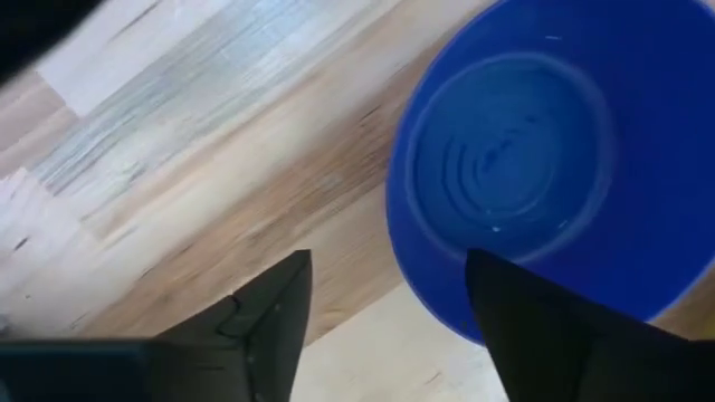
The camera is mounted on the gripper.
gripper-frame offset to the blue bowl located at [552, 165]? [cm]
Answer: 7.2 cm to the right, 1.9 cm up and 5.4 cm forward
